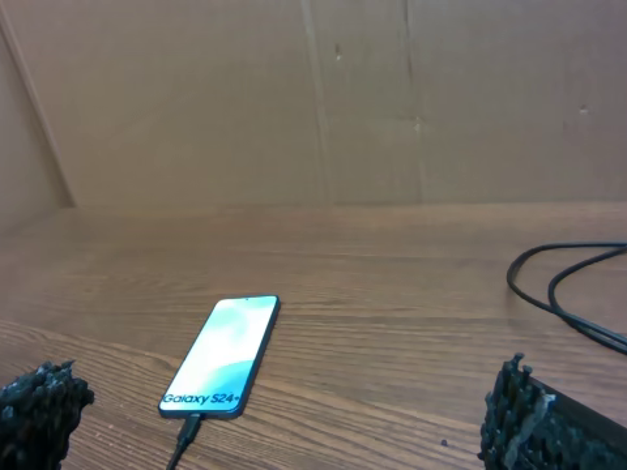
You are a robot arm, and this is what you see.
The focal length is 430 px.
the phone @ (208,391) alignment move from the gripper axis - 6.8 cm to the left, then 19.8 cm down
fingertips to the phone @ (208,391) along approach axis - 19.7 cm
